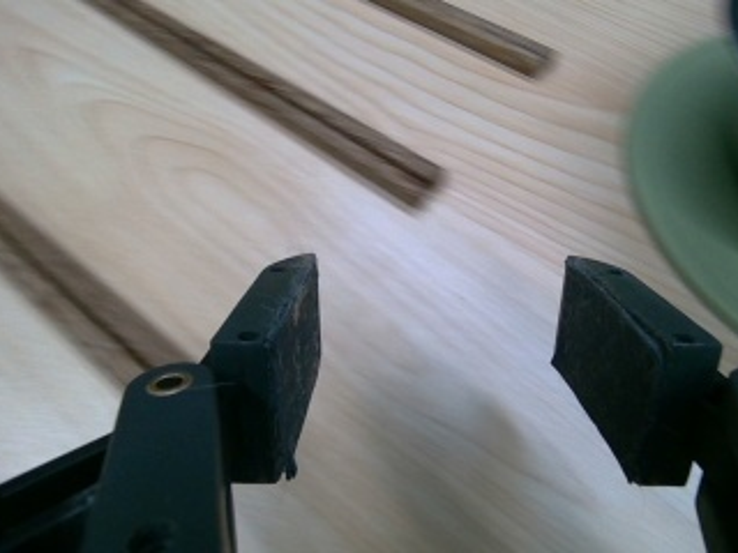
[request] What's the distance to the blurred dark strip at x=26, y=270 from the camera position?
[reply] 0.152 metres
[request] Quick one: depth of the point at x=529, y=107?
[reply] 0.177 metres
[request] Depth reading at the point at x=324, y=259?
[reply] 0.149 metres
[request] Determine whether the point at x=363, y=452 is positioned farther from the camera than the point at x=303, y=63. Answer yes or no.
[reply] no
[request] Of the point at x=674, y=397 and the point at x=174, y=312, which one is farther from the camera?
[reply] the point at x=174, y=312
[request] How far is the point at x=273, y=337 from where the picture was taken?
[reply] 0.073 metres
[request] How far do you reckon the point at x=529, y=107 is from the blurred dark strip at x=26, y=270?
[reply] 0.171 metres
